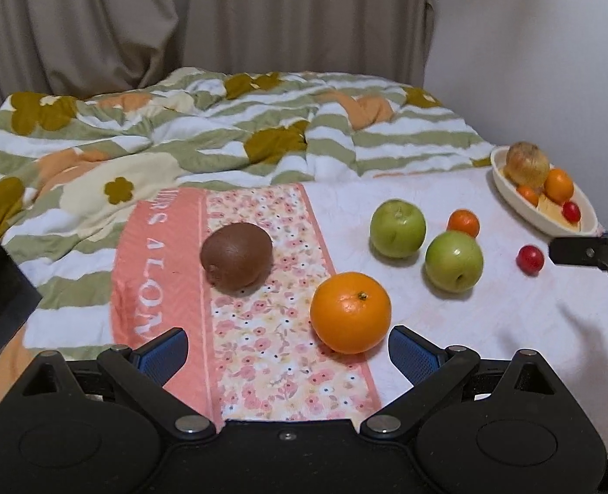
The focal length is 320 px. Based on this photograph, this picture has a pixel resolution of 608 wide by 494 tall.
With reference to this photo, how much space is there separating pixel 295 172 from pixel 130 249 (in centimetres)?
40.3

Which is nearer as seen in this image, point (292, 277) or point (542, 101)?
point (292, 277)

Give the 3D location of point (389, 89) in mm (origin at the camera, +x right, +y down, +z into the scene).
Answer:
(324, -588, 1083)

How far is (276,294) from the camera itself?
261mm

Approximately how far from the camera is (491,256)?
30.9 centimetres

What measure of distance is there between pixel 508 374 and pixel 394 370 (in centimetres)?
15.6

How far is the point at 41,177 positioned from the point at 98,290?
42.0 cm

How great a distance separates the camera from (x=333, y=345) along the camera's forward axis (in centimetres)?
21.1

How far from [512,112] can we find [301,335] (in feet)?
3.71

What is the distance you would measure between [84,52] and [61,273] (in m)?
0.95

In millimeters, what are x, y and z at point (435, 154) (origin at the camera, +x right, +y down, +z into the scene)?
(351, -247, 788)

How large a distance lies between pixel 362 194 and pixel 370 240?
0.07 meters

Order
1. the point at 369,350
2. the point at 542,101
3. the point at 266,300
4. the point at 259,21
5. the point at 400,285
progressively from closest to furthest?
the point at 369,350 < the point at 266,300 < the point at 400,285 < the point at 542,101 < the point at 259,21

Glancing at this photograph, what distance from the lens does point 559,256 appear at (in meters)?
0.17

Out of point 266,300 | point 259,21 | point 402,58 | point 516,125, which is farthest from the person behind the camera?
point 402,58

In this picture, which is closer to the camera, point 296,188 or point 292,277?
point 292,277

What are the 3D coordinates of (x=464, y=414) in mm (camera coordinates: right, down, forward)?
(37, 37, 60)

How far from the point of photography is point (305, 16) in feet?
3.65

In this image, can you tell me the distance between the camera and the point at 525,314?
25.9 cm

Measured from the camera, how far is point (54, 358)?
0.07 m

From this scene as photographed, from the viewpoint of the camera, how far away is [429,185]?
1.271 ft

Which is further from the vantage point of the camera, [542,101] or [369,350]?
[542,101]

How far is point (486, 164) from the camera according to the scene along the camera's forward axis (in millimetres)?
674
